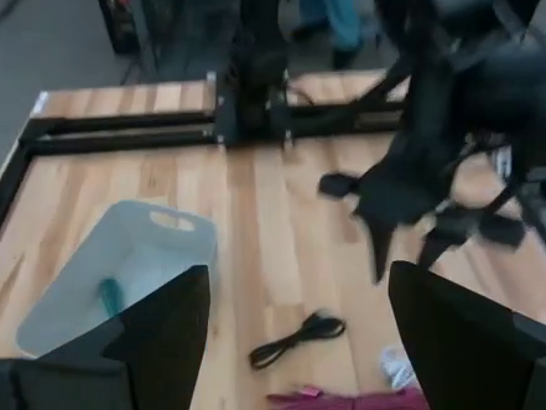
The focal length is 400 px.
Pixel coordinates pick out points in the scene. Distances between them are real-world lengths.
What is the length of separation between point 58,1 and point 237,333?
3438 mm

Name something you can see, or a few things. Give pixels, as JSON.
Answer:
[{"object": "teal cable", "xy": [109, 292]}]

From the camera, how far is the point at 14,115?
2074 millimetres

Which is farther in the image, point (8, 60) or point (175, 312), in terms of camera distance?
point (8, 60)

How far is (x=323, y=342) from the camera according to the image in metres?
0.436

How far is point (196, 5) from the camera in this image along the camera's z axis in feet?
8.813

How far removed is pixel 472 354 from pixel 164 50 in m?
2.506

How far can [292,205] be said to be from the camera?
571 millimetres

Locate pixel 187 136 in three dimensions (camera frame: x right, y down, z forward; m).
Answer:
(-0.140, -0.111, 0.651)

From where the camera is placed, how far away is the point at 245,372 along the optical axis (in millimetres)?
414

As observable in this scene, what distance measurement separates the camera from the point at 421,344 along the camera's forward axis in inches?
3.49

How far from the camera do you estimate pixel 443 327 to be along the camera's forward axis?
7.9 cm

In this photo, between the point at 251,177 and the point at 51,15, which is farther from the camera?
the point at 51,15

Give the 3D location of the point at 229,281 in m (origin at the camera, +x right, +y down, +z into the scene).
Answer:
(-0.053, 0.094, 0.486)

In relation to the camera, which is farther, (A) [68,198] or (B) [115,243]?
(A) [68,198]

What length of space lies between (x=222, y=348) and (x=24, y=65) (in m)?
2.666

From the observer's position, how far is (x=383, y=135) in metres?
0.672

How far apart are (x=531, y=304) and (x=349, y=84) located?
0.479 meters
